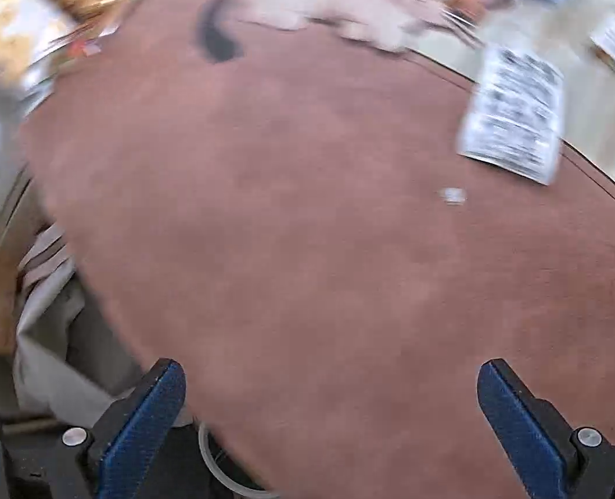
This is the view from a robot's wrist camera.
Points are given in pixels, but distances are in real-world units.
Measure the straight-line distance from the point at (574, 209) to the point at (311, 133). Approximately 0.187 m
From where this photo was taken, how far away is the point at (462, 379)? Approximately 0.182 m
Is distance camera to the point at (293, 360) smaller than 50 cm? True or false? True
